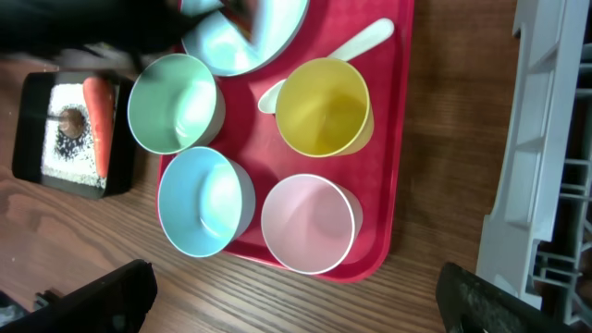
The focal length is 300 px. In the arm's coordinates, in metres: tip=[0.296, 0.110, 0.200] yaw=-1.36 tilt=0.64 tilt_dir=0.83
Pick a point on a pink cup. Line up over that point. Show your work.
Pink cup: at (311, 214)
Where the gripper would land: (380, 220)
Offset right in the image: about -0.067 m
Offset up in the image: about 0.004 m
Image right, in the arm's axes = (cos(yaw), sin(yaw)) = (cos(-1.36), sin(-1.36)) = (0.209, -0.978)
Image up, in the arm's axes = (-sin(yaw), cos(yaw)) = (0.978, 0.209)
Move = offset right * image right + offset up * image up = -0.067 * (0.209, -0.978) + 0.004 * (0.978, 0.209) = (-0.010, 0.066) m
Target = tip + move = (0.296, 0.110) + (-0.010, 0.066) = (0.286, 0.176) m
Distance to move = sqrt((-0.010)^2 + 0.066^2) = 0.067 m
Lined up to begin with (within 0.02 m)? 0.067 >= 0.02, so no
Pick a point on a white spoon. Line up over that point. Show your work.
White spoon: at (376, 32)
Where the gripper would land: (380, 220)
Offset right in the image: about 0.001 m
Offset up in the image: about 0.180 m
Image right, in the arm's axes = (cos(yaw), sin(yaw)) = (cos(-1.36), sin(-1.36)) = (0.209, -0.978)
Image up, in the arm's axes = (-sin(yaw), cos(yaw)) = (0.978, 0.209)
Move = offset right * image right + offset up * image up = 0.001 * (0.209, -0.978) + 0.180 * (0.978, 0.209) = (0.176, 0.037) m
Target = tip + move = (0.296, 0.110) + (0.176, 0.037) = (0.472, 0.147) m
Distance to move = sqrt(0.176^2 + 0.037^2) = 0.180 m
Lined up to begin with (within 0.02 m)? 0.180 >= 0.02, so no
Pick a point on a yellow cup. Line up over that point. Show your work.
Yellow cup: at (324, 107)
Where the gripper would land: (380, 220)
Offset right in the image: about -0.052 m
Offset up in the image: about 0.110 m
Image right, in the arm's axes = (cos(yaw), sin(yaw)) = (cos(-1.36), sin(-1.36)) = (0.209, -0.978)
Image up, in the arm's axes = (-sin(yaw), cos(yaw)) = (0.978, 0.209)
Move = offset right * image right + offset up * image up = -0.052 * (0.209, -0.978) + 0.110 * (0.978, 0.209) = (0.097, 0.074) m
Target = tip + move = (0.296, 0.110) + (0.097, 0.074) = (0.393, 0.184) m
Distance to move = sqrt(0.097^2 + 0.074^2) = 0.122 m
Lined up to begin with (within 0.02 m)? 0.122 >= 0.02, so no
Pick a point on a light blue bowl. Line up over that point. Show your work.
Light blue bowl: at (206, 192)
Where the gripper would land: (380, 220)
Offset right in the image: about -0.213 m
Offset up in the image: about 0.023 m
Image right, in the arm's axes = (cos(yaw), sin(yaw)) = (cos(-1.36), sin(-1.36)) = (0.209, -0.978)
Image up, in the arm's axes = (-sin(yaw), cos(yaw)) = (0.978, 0.209)
Move = offset right * image right + offset up * image up = -0.213 * (0.209, -0.978) + 0.023 * (0.978, 0.209) = (-0.022, 0.213) m
Target = tip + move = (0.296, 0.110) + (-0.022, 0.213) = (0.274, 0.323) m
Distance to move = sqrt((-0.022)^2 + 0.213^2) = 0.214 m
Lined up to begin with (within 0.02 m)? 0.214 >= 0.02, so no
